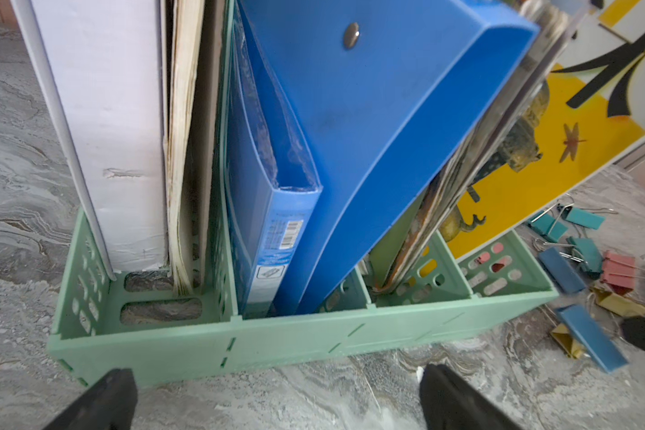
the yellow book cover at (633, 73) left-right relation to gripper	right
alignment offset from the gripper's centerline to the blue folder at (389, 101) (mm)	right: 32, up: 73
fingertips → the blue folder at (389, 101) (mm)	85
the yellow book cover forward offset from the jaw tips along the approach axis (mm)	128
